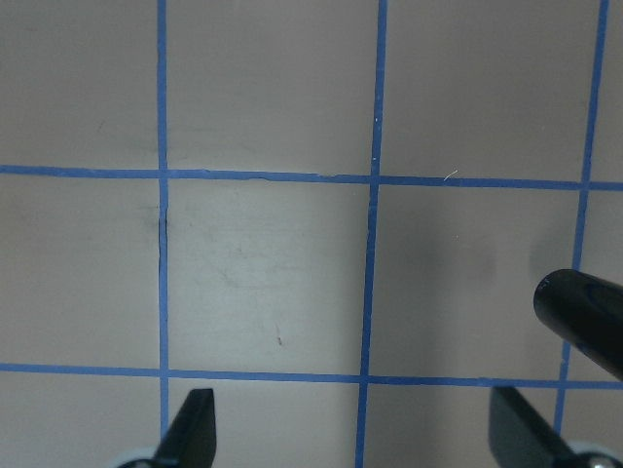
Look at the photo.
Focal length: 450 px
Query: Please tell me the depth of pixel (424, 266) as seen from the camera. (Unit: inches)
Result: 20.7 inches
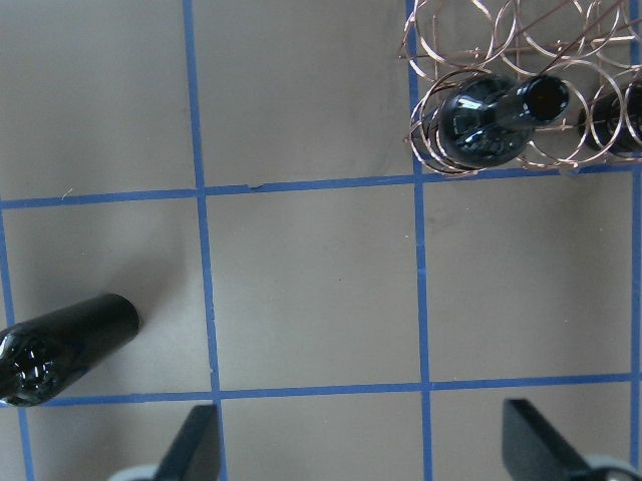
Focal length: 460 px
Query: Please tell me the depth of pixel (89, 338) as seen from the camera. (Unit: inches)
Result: 17.2 inches
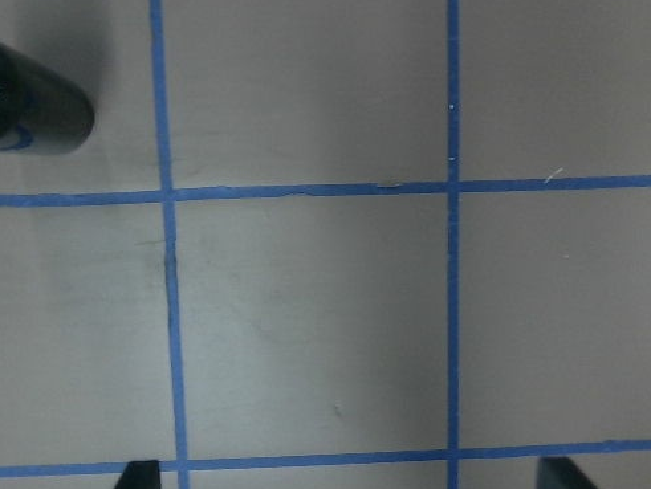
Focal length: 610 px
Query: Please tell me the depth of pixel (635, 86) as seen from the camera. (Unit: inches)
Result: 20.8 inches
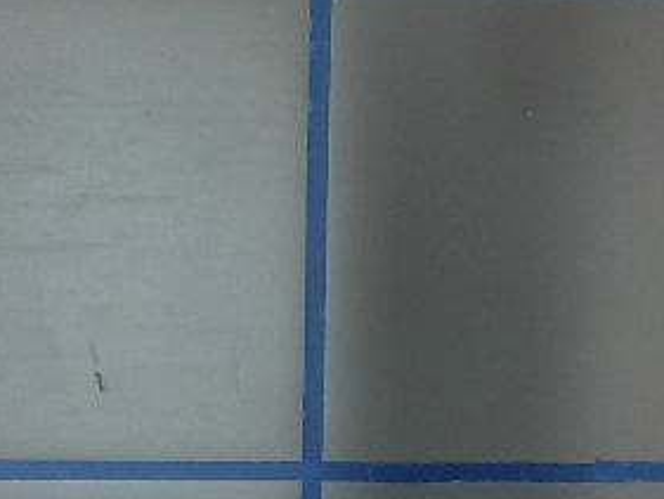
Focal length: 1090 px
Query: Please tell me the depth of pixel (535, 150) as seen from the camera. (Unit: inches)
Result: 20.1 inches
